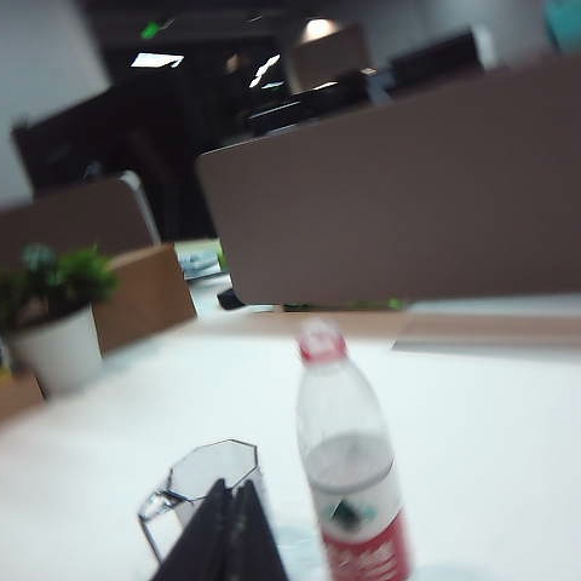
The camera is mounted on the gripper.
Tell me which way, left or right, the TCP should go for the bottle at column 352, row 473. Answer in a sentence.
Aligning the TCP with the bottle at column 352, row 473 requires a shift to the right.
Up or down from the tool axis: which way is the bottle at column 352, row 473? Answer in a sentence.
In the gripper's frame, pointing straight at the bottle at column 352, row 473 requires the gripper to move down.
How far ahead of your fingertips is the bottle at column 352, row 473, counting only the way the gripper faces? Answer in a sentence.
The bottle at column 352, row 473 lies ahead of the gripper tips, along the gripper axis, by 18.2 centimeters.
